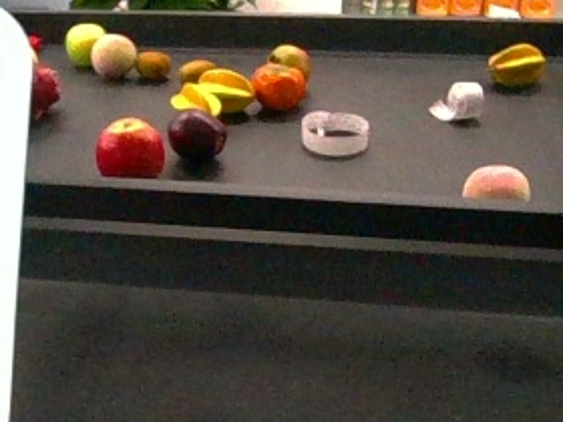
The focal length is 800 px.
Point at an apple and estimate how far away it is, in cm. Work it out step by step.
Pixel: (129, 149)
Edges: (97, 147), (163, 147)
Size in the image = 163 - 97 = 66 px
Actual size ~ 8.9 cm
Distance from the camera = focal length * actual size / size in the image = 800 * 8.9 / 66 = 107.9 cm
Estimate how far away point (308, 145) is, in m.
1.179
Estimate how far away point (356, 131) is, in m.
1.191
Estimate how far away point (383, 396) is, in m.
0.730
